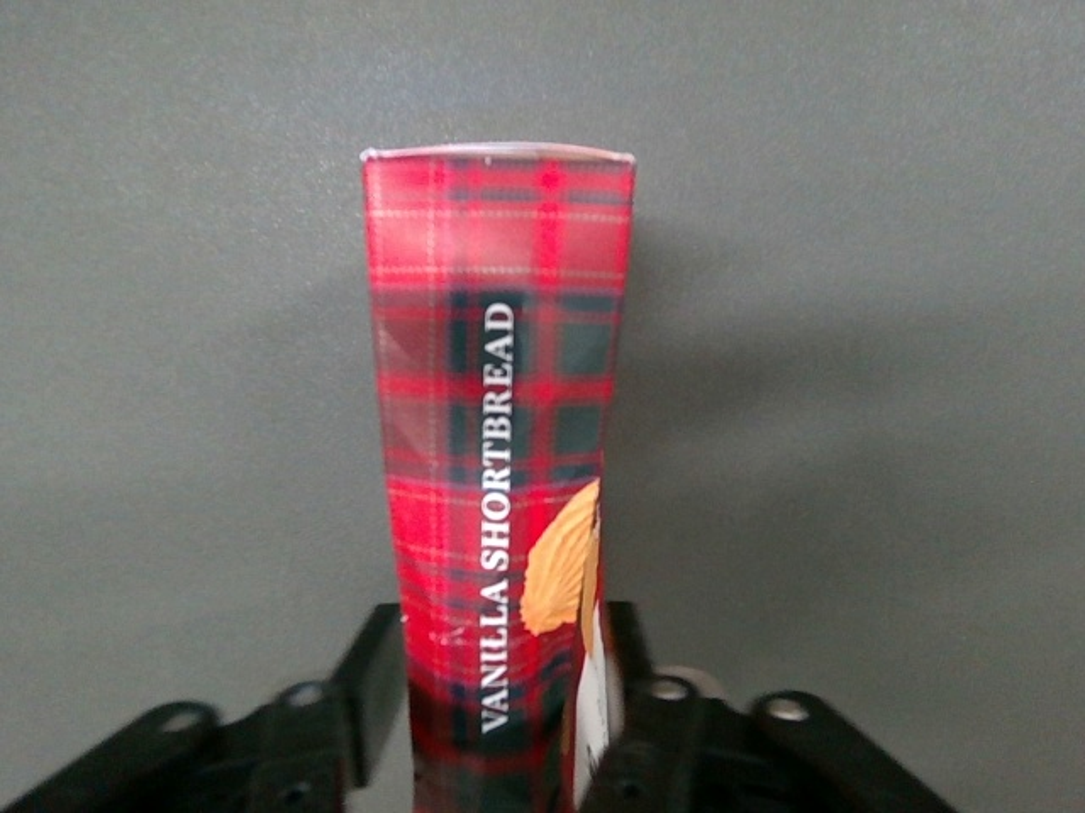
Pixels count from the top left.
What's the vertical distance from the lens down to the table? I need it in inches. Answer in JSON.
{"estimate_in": 7.8}
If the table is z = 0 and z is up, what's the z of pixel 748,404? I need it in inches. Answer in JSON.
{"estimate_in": 0.0}
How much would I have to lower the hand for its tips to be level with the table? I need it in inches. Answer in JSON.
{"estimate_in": 1.9}
